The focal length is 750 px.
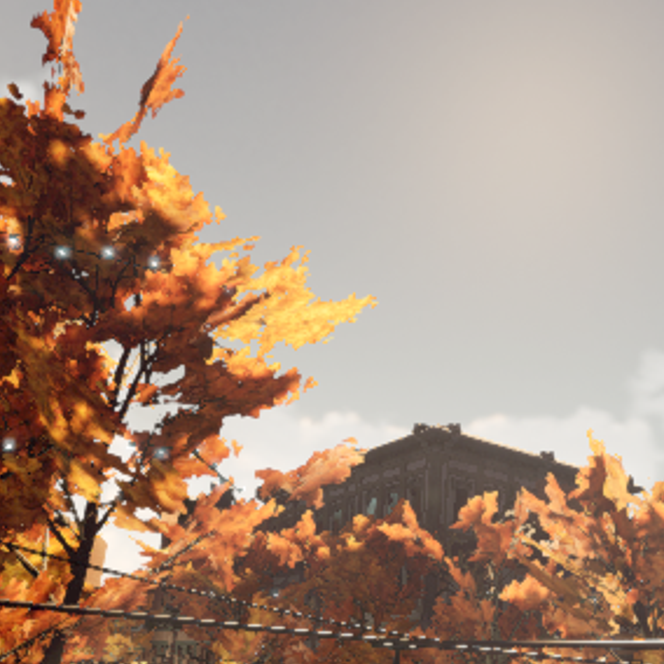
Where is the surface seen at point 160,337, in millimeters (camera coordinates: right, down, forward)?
(-1570, 111, 7184)

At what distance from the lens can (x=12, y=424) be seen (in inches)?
269

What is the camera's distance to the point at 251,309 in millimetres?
9001

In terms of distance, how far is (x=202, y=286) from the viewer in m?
7.10

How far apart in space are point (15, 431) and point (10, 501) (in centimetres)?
101

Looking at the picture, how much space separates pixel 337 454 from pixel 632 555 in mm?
7137

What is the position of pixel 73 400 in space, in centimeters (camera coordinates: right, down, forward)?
(-217, 64, 656)

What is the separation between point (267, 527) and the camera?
39.8 metres

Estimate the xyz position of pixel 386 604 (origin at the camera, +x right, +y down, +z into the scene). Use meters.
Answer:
(1.67, 8.15, 21.26)

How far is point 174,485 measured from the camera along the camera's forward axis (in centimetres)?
659

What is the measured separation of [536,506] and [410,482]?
559 inches

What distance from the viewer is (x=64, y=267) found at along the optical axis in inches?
320

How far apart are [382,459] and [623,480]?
58.1 feet

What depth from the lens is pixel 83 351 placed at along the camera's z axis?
25.5 ft

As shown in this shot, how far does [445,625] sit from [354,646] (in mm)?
3550

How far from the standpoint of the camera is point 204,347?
7.85 m

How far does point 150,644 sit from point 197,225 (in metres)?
46.1

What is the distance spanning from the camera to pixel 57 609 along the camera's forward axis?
10.2 ft
